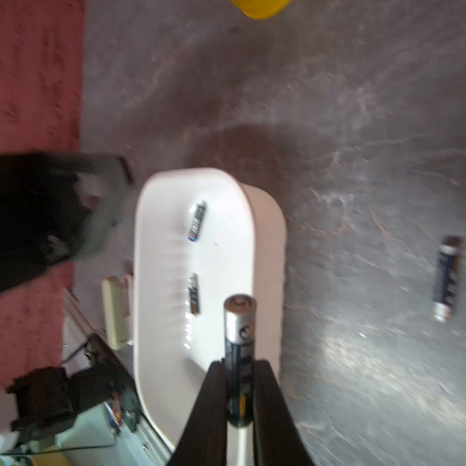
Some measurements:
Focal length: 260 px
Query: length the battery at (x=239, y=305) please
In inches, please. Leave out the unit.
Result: 1.7
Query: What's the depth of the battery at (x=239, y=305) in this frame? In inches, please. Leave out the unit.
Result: 3.0
